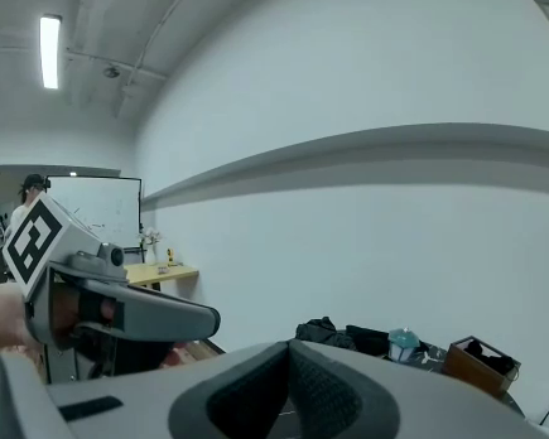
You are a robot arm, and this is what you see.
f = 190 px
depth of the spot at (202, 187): 156.1 centimeters
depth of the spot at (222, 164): 111.1 centimeters
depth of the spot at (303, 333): 53.9 centimeters
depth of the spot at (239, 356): 7.8 centimeters
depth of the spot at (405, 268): 60.6 centimeters
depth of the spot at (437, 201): 55.5 centimeters
